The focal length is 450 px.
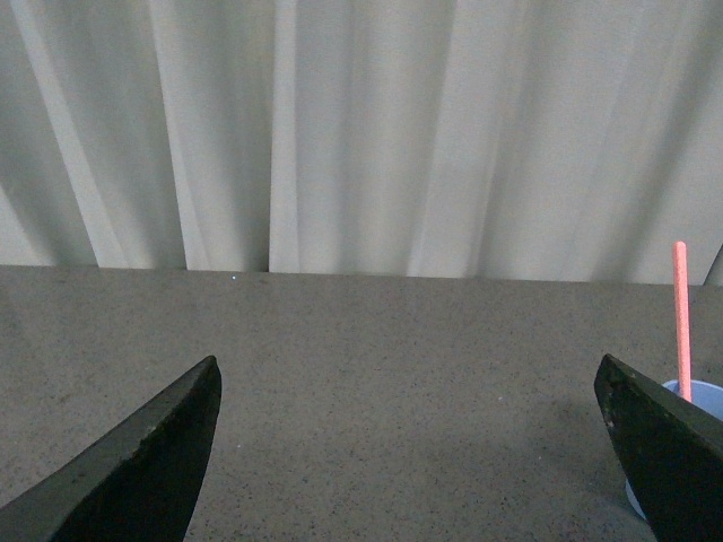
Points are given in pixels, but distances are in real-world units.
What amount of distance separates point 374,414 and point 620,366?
0.374 m

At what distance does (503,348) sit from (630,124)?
12.39 inches

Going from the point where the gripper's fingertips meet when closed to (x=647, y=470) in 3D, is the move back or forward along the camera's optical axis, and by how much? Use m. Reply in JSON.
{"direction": "back", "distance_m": 0.018}

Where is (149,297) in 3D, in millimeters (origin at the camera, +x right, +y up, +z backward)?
(-289, -27, -614)

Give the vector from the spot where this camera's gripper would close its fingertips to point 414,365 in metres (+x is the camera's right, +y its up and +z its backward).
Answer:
(0.050, -0.077, -0.406)

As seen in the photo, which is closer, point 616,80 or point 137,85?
point 616,80

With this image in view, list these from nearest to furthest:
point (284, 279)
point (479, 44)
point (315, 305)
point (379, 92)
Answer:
point (479, 44) → point (379, 92) → point (315, 305) → point (284, 279)

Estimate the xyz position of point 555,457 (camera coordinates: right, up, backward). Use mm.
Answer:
(176, -163, -405)

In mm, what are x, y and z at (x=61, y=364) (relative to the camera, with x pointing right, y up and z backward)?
(-336, -97, -501)

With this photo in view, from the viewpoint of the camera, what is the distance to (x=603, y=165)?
0.569 meters

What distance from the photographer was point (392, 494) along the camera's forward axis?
37.4cm

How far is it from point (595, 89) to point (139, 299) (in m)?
0.631

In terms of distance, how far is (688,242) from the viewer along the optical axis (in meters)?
0.636

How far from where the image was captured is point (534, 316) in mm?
592

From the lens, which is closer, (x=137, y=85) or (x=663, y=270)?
(x=137, y=85)

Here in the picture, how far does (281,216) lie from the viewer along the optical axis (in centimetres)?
61.6

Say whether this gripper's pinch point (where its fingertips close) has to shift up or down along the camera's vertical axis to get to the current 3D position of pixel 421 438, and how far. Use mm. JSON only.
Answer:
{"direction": "down", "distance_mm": 130}

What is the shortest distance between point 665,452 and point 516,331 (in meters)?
0.505

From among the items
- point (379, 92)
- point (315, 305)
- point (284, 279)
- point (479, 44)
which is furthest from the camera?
point (284, 279)

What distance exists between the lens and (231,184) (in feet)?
1.972

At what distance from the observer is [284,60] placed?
49.5 centimetres

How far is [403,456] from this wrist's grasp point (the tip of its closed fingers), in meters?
0.336

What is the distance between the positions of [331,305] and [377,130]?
23.5 centimetres

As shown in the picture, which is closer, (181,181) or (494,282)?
(181,181)

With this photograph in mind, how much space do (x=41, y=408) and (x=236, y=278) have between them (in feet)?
0.940

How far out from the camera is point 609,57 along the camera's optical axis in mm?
496

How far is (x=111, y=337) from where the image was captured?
54.2cm
